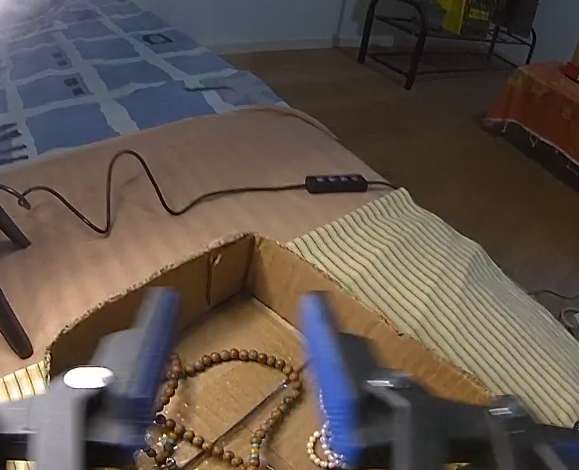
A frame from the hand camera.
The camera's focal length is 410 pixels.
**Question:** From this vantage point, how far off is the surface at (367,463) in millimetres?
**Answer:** 76

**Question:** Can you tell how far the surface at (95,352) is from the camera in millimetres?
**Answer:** 218

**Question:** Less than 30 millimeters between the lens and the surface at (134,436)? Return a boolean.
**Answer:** false

